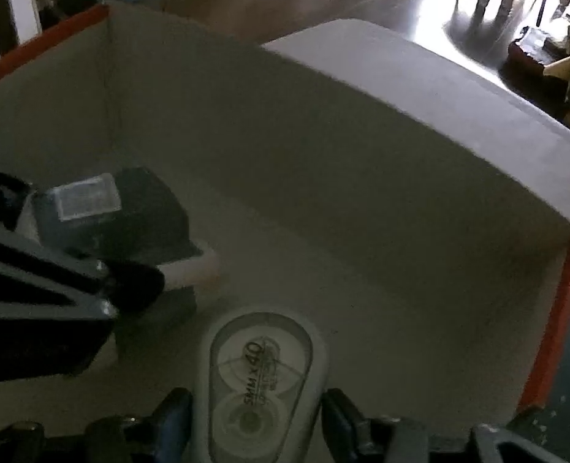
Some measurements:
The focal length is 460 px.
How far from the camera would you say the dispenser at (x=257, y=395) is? 12.7 cm.
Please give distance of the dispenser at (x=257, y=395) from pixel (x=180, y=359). 10.0 cm.
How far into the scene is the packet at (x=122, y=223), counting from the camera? 17.4 cm.
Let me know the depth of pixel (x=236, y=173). 27.0 cm.
